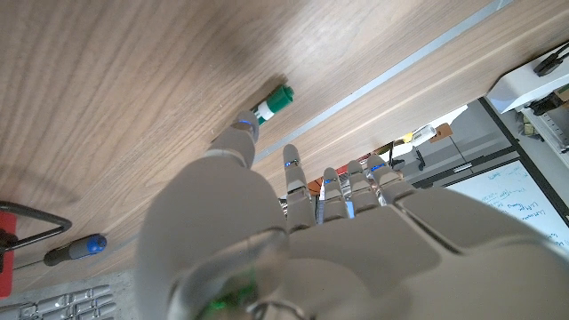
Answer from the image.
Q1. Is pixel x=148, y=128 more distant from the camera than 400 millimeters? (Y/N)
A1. N

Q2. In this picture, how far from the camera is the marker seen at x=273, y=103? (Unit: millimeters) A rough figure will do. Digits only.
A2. 203

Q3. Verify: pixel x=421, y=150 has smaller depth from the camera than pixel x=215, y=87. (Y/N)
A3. N

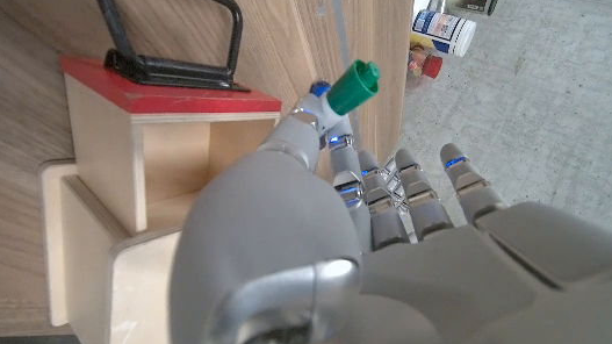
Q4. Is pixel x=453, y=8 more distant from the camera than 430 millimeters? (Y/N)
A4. Y

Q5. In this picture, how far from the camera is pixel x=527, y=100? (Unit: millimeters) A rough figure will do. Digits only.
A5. 904

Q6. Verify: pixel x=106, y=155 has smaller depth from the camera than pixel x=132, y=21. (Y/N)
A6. Y

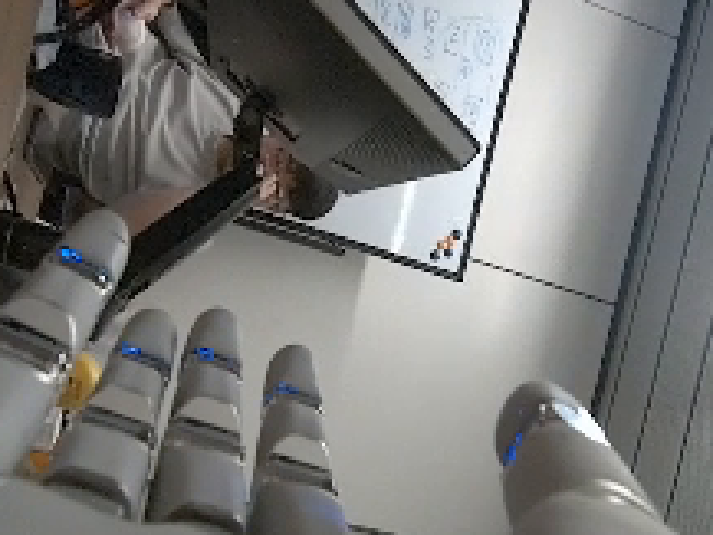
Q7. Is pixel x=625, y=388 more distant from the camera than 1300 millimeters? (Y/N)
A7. Y

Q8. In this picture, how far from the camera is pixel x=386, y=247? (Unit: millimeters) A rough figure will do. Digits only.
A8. 2084

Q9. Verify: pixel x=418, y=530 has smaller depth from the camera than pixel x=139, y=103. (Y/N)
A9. N

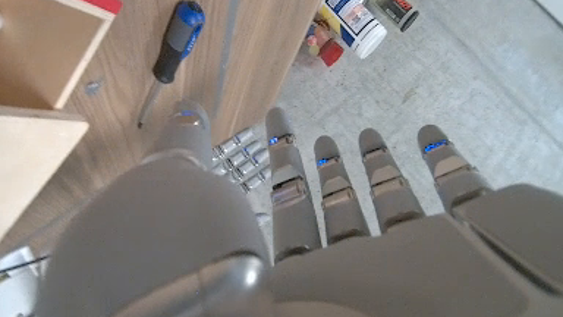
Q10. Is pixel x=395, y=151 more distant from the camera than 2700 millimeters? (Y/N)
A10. N

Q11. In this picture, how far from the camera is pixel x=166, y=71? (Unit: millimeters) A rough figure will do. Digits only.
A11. 418

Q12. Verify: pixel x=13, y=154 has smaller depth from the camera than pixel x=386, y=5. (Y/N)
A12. Y

